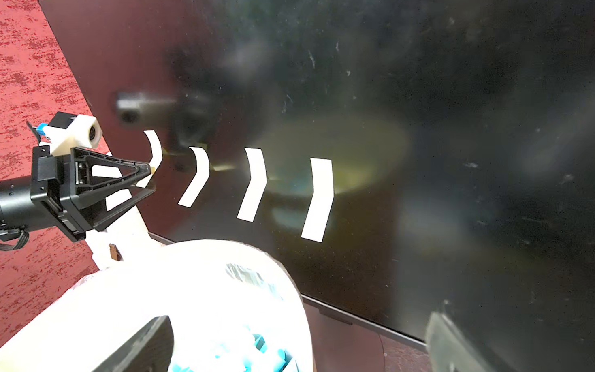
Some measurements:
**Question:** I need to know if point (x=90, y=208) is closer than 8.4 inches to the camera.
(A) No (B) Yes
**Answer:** A

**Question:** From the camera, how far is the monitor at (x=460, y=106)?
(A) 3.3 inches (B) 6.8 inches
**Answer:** B

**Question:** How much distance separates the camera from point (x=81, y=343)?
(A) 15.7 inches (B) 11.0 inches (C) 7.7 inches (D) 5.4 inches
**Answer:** B

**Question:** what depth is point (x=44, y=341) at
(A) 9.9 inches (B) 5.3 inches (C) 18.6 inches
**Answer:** A

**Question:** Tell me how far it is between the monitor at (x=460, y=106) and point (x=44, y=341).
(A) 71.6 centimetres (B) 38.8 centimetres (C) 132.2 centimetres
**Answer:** B

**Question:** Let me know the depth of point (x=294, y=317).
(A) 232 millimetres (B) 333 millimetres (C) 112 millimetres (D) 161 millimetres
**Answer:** A

